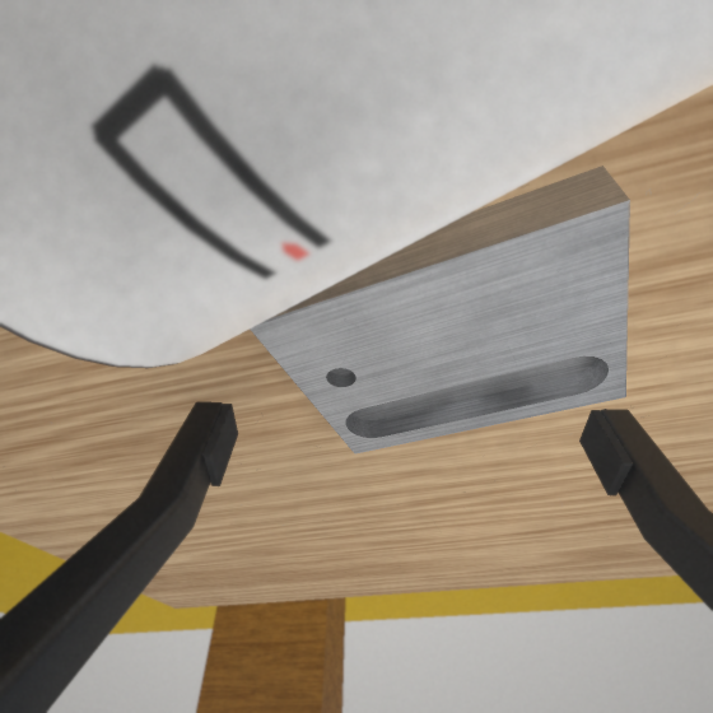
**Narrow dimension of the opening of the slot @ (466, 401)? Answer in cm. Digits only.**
1.9

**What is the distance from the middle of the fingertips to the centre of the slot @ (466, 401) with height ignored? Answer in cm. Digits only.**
3.6

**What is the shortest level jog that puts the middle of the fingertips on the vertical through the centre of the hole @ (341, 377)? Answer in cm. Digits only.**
2.3

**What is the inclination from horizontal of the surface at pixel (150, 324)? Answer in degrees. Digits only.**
24

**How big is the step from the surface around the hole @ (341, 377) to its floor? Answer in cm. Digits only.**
0.5

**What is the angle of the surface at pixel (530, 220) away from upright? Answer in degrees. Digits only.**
0

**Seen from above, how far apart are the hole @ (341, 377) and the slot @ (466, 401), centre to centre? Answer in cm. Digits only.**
4.3

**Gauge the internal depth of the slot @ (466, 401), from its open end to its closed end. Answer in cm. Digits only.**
0.8

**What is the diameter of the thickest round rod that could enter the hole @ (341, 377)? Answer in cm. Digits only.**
0.9

